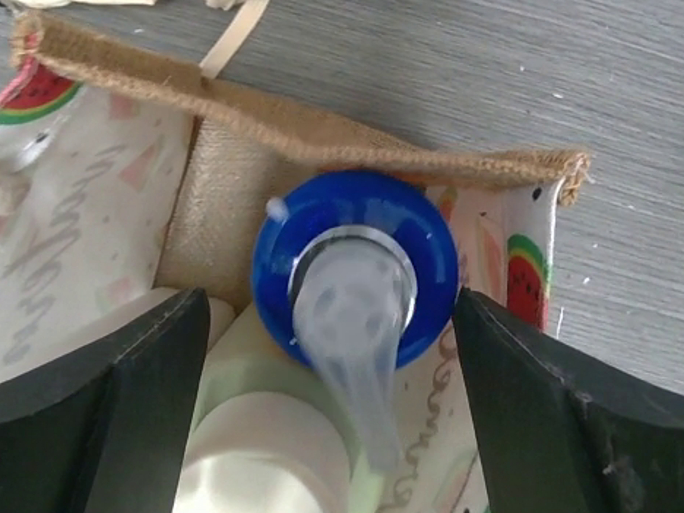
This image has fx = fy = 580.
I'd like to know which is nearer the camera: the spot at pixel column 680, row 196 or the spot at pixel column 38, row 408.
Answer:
the spot at pixel column 38, row 408
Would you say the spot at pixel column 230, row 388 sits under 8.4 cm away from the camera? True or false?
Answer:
false
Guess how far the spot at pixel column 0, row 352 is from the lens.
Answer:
about 19.5 cm
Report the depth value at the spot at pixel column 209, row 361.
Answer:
about 17.5 cm
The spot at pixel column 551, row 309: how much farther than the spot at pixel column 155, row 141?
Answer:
about 4.9 cm
